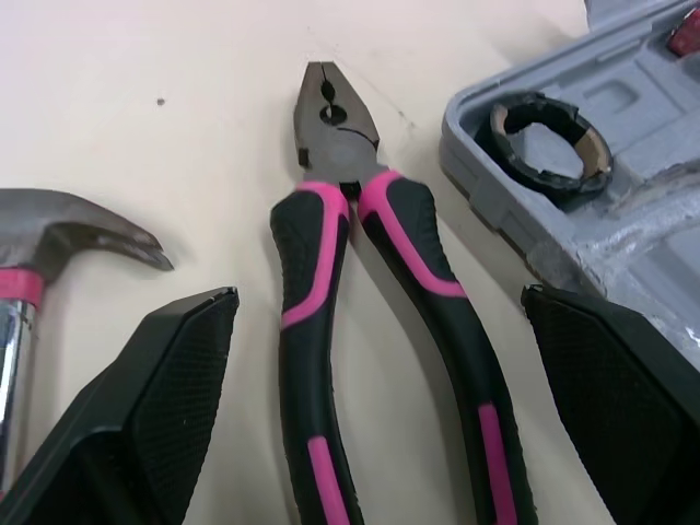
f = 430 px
Question: Tell me the distance from the camera to point (412,447). Answer in m. Round it.
Answer: ~0.11 meters

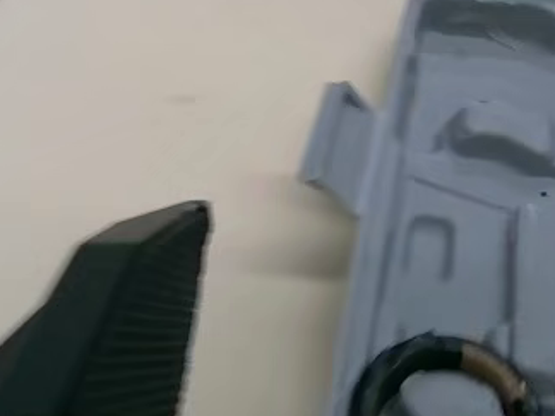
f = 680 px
Question: Tell me the distance from the camera to point (434,178). Answer in m. Round it.
Answer: ~0.21 meters

